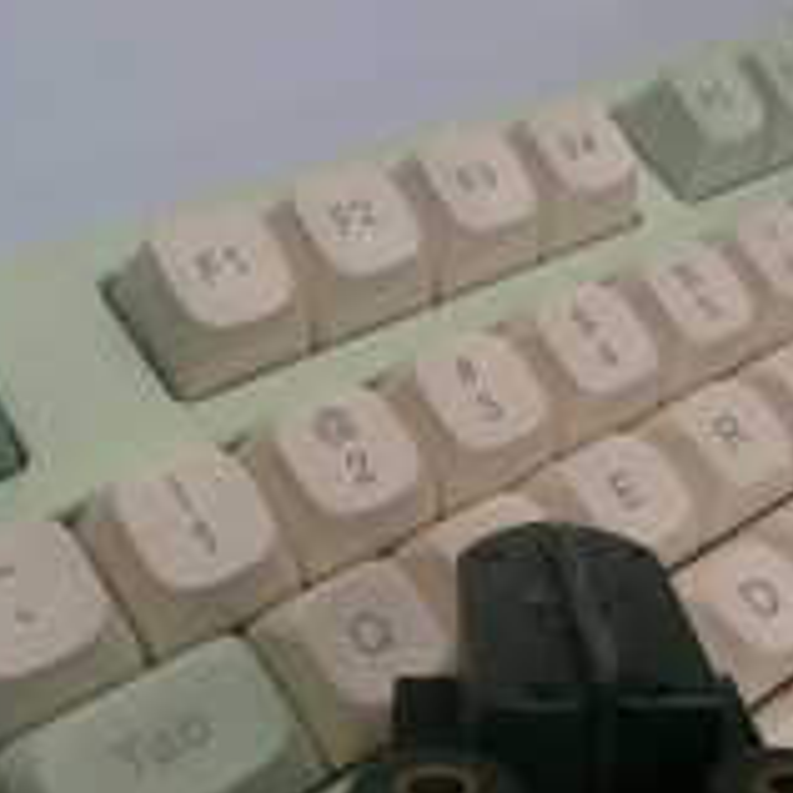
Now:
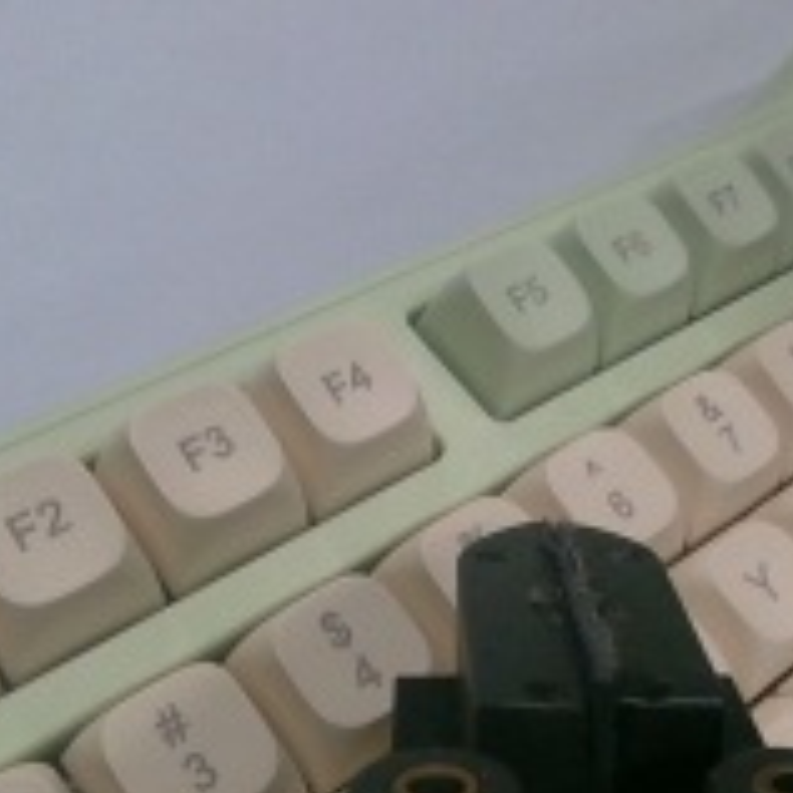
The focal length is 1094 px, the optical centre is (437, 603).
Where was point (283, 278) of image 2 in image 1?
[459, 112]
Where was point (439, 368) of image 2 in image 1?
[638, 157]
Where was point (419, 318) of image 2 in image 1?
[621, 114]
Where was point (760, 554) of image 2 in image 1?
out of view
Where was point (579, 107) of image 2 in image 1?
out of view
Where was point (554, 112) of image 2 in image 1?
out of view
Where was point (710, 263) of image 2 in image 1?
out of view
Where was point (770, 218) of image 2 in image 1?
out of view
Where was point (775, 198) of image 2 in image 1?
out of view
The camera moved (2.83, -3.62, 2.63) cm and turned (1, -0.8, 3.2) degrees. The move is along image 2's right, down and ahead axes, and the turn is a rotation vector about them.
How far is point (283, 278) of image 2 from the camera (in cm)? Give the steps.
In image 1: (459, 112)
Lens distortion: small
Corrected for the turn = (459, 112) rotated by (-1, 0.8, -3.2) degrees = (447, 134)
Disparity in x = 447 - 283 = 164 px
Pixels from centre = 447 - 437 = 10 px
Depth = (focal length * move right - pixels from centre * move ahead) / disparity = (1094 * 2.83 - 10 * 2.63) / 164 = (3096.02 - 26.3) / 164 = 3069.72 / 164 = 18.7 cm
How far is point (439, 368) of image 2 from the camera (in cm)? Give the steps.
In image 1: (638, 157)
Lens distortion: small
Corrected for the turn = (638, 157) rotated by (-1, 0.8, -3.2) degrees = (628, 167)
Disparity in y = 167 - 368 = -201 px
Pixels from centre = 167 - 603 = -436 px
Depth = (focal length * move down - pixels from centre * move ahead) / disparity = (1094 * (-3.62) - (-436) * 2.63) / (-201) = (-3960.28 - (-1146.68)) / (-201) = -2813.6 / (-201) = 14.0 cm
